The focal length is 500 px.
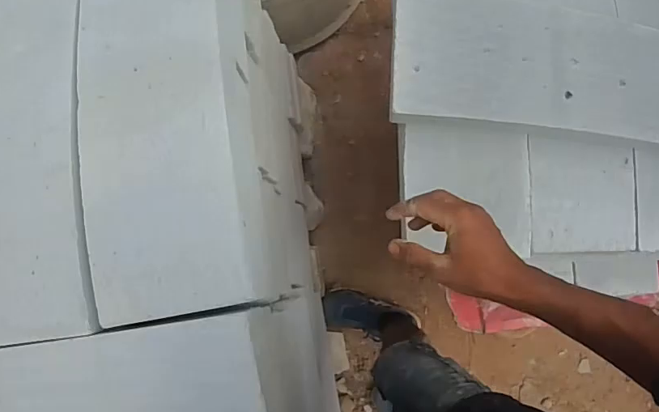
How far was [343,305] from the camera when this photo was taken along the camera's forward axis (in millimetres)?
1298

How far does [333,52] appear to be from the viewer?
1420 mm

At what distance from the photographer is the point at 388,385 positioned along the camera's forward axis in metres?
0.786

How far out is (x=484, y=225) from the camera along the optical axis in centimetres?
43.7

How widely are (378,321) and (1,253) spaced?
950mm

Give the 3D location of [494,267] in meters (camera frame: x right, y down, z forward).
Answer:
(0.143, 0.052, 0.411)

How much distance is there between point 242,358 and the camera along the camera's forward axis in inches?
19.89

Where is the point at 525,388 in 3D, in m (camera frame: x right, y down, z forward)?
(0.576, 0.534, 1.321)

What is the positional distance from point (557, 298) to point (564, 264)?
0.559 meters

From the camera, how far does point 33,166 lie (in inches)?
22.18

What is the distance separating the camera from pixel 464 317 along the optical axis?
2.927 feet

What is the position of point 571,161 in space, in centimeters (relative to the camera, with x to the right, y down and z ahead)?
(38.2, -7.9, 72.5)

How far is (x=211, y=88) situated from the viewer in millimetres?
538

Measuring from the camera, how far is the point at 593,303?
0.374 meters
